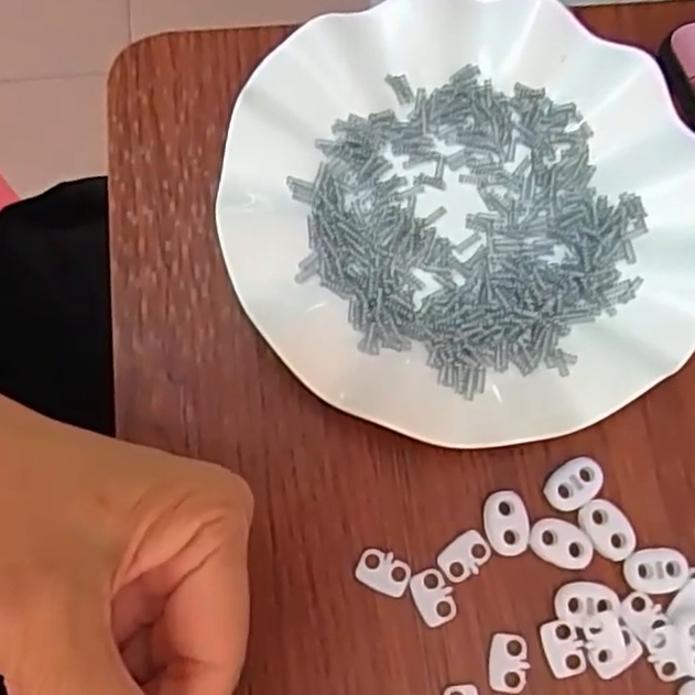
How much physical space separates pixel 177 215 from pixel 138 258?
0.082 ft

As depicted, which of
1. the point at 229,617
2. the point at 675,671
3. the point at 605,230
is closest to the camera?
the point at 229,617

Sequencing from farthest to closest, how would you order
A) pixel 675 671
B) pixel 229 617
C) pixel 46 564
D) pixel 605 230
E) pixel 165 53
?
pixel 165 53 → pixel 605 230 → pixel 675 671 → pixel 229 617 → pixel 46 564

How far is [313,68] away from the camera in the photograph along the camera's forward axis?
30.0cm

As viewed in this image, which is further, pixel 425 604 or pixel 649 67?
pixel 649 67

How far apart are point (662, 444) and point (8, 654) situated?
0.228 meters

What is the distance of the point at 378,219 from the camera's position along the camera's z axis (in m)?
0.295

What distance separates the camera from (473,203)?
0.985 feet

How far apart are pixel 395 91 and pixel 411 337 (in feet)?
0.356

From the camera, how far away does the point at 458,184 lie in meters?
0.303

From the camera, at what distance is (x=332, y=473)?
10.88 inches

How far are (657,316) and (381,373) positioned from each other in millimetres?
105

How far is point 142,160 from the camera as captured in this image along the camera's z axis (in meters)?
0.307

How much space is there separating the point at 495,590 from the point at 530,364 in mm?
83

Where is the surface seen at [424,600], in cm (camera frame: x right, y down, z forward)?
(2.7, 8.9, 25.7)

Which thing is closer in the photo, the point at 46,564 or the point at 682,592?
the point at 46,564

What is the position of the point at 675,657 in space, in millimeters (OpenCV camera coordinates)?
(114, 107, 250)

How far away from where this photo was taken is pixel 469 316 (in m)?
0.279

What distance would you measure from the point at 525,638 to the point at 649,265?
0.146 meters

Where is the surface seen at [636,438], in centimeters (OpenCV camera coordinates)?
(10.9, 3.5, 27.5)

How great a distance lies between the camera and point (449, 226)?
29.6 cm

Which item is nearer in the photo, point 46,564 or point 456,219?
point 46,564

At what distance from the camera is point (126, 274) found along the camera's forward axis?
0.962 ft
